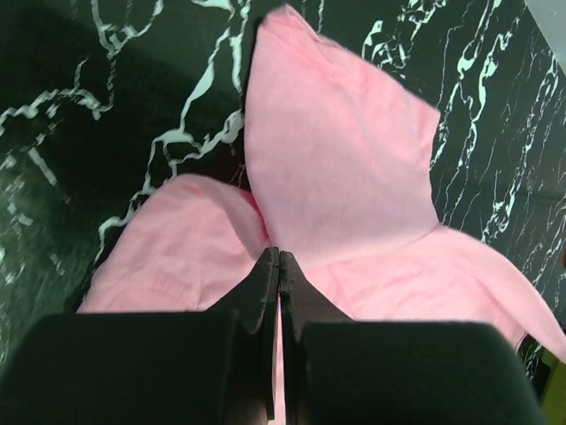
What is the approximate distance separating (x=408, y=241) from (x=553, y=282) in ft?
1.601

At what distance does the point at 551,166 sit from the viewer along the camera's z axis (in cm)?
47.3

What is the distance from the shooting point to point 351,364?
0.104 feet

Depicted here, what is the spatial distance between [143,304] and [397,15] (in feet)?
0.863

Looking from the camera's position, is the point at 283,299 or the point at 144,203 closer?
the point at 283,299

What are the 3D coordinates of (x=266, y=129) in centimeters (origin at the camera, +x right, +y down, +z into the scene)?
(-1.0, -5.0, 20.8)

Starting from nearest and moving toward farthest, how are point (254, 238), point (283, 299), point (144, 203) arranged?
1. point (283, 299)
2. point (144, 203)
3. point (254, 238)

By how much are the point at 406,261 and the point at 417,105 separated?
5.09 inches

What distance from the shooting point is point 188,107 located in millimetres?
187

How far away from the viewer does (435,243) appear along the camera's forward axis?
310 millimetres

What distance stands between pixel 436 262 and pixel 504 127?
0.186 meters

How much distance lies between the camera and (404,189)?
27.0 centimetres

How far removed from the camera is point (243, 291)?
3.82 inches

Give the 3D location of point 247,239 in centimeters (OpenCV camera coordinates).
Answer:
(-2.1, 1.6, 20.8)

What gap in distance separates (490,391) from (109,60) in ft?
0.615

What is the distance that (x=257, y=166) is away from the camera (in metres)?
0.208

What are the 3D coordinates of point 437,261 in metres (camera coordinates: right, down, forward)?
(0.142, 0.045, 0.316)

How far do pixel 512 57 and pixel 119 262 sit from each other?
0.415 meters

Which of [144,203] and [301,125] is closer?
[144,203]

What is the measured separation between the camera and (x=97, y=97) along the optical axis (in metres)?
0.163

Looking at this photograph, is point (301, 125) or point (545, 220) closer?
point (301, 125)

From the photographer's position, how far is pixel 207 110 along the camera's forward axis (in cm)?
19.3

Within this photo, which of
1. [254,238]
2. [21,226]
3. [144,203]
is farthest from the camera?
[254,238]
